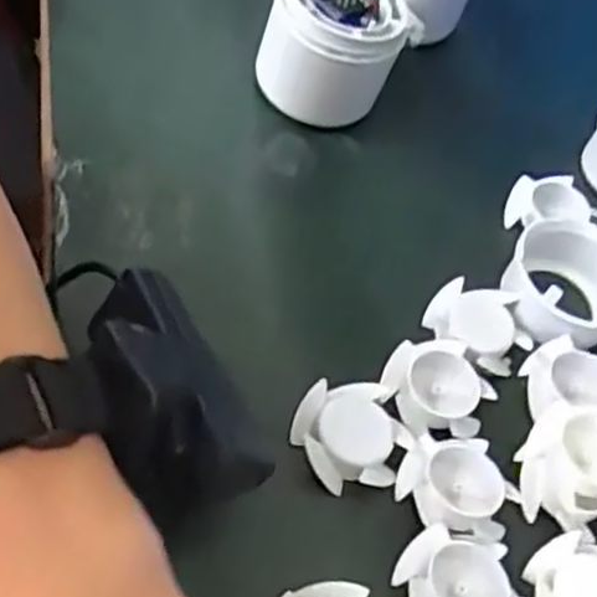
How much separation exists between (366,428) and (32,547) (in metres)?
0.138

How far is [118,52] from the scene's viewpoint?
0.457 metres

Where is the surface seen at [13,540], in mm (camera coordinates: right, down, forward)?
(-65, 55, 190)

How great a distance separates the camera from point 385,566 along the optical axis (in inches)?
11.20

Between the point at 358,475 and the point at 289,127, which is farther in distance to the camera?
the point at 289,127

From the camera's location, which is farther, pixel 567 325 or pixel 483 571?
pixel 567 325

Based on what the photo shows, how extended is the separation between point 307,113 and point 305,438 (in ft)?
0.534

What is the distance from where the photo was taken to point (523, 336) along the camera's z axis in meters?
0.345

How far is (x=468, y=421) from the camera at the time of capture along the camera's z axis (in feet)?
1.052

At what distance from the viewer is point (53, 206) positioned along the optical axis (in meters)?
0.353

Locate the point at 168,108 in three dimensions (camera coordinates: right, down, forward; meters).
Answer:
(-0.066, -0.096, 0.431)

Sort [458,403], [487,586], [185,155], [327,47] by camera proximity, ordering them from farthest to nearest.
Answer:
1. [185,155]
2. [327,47]
3. [458,403]
4. [487,586]

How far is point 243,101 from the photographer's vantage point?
0.392 meters

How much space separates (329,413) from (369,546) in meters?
0.047

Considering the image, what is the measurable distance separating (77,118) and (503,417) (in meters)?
0.265

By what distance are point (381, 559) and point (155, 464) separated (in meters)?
0.093

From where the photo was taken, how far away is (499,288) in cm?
35.6

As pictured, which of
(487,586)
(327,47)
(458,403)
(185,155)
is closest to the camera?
(487,586)

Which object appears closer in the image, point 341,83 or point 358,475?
point 358,475

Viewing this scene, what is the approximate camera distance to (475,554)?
0.286 meters

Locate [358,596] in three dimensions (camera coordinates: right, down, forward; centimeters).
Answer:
(1.8, 9.2, 26.3)

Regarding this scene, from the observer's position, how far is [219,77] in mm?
406

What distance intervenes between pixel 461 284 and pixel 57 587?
0.214m
